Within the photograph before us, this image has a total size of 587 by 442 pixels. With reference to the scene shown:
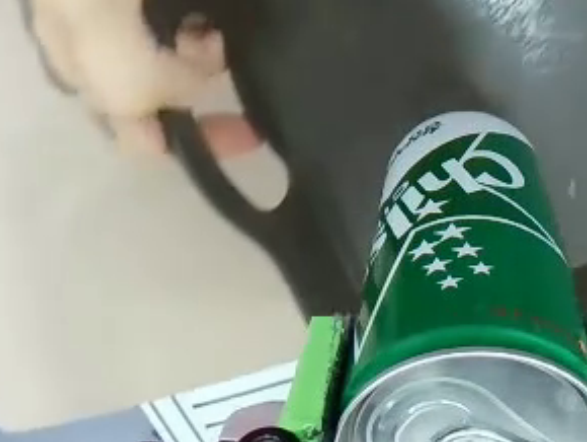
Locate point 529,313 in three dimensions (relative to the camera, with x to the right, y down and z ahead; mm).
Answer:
(38, 16, 116)

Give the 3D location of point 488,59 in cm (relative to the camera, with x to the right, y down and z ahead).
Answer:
(7.5, -6.2, 27.1)

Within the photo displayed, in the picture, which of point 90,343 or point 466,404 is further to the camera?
point 90,343

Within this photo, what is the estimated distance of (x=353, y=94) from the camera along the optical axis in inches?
11.24

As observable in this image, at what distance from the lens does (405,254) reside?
0.144m

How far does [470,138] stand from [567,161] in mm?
119

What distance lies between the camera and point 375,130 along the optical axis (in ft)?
0.954

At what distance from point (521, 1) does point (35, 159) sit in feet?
1.302

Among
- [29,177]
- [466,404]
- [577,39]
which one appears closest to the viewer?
[466,404]

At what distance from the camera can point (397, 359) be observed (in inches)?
4.46

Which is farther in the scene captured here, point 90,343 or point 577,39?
point 90,343

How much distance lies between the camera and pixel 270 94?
11.41 inches

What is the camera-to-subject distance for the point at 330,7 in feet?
0.890

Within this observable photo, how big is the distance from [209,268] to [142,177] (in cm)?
8.5

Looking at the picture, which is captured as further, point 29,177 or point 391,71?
point 29,177

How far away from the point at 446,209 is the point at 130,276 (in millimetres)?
445

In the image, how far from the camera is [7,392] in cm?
64.5

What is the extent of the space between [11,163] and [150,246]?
127 millimetres

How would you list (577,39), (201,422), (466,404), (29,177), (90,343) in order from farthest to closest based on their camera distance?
(201,422) > (90,343) > (29,177) > (577,39) > (466,404)

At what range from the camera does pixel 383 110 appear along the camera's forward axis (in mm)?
287

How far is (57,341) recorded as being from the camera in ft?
1.986

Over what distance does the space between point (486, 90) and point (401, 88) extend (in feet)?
0.110

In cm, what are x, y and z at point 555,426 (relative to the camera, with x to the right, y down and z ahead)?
(4.2, 3.5, 11.2)
